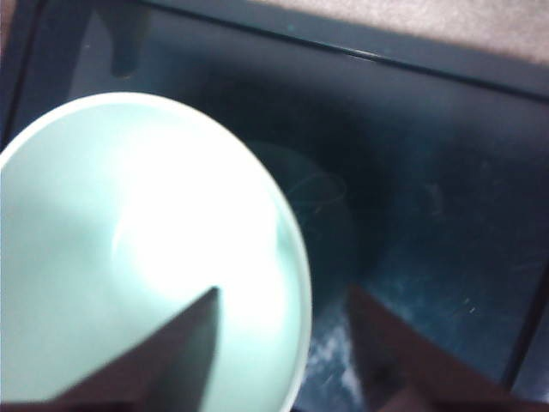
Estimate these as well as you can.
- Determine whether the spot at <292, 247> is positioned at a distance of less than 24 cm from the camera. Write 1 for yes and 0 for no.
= 1
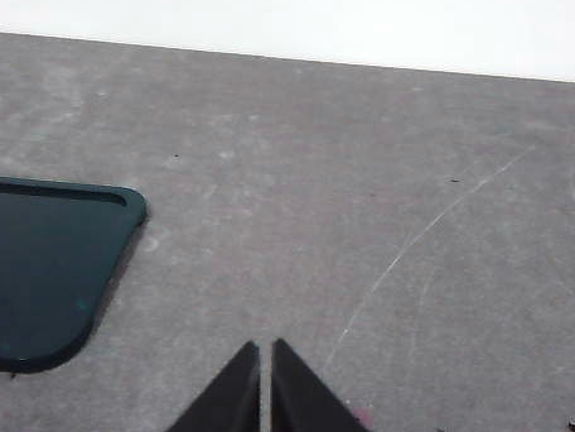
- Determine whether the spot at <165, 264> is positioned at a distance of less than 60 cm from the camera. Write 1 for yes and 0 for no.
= 1
